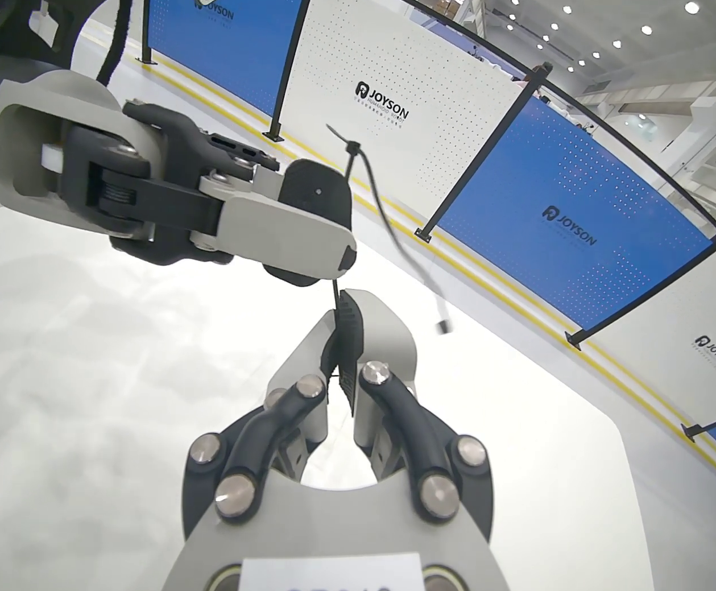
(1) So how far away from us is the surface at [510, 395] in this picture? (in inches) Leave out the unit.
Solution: 17.5
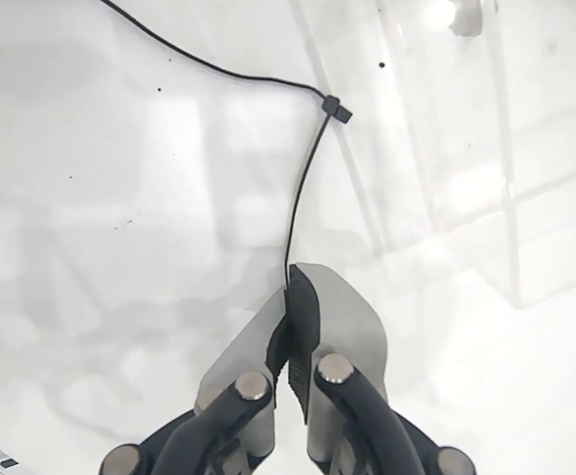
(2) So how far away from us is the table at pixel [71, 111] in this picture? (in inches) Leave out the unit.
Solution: 3.8
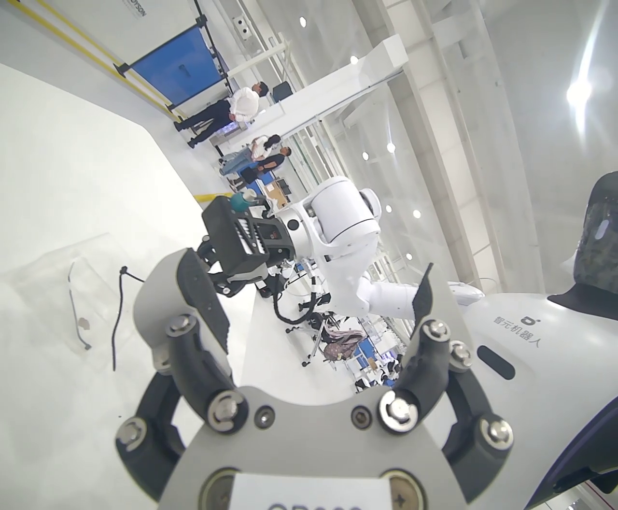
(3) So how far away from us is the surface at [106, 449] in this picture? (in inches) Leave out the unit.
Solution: 6.9
